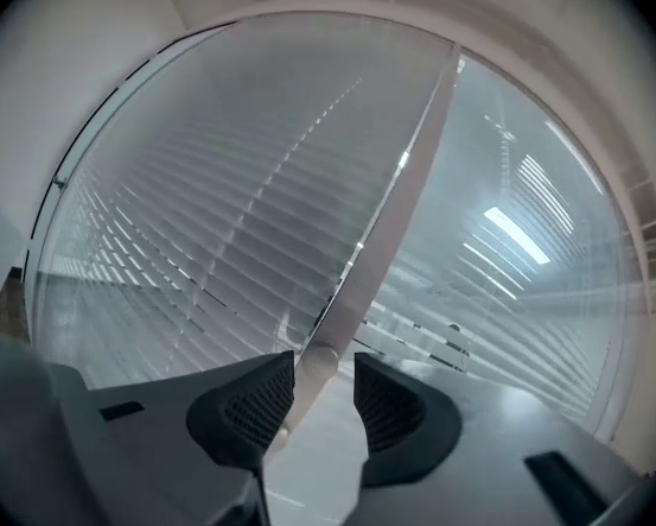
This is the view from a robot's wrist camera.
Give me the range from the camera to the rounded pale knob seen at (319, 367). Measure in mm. 156 millimetres, roughly.
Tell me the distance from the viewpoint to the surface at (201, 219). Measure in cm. I'd say 22.1 centimetres.
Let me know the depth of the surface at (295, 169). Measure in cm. It's 22.7 centimetres away.
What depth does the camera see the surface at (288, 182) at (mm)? The surface at (288, 182) sits about 223 millimetres away.
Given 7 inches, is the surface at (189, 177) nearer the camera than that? no
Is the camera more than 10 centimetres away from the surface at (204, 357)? yes
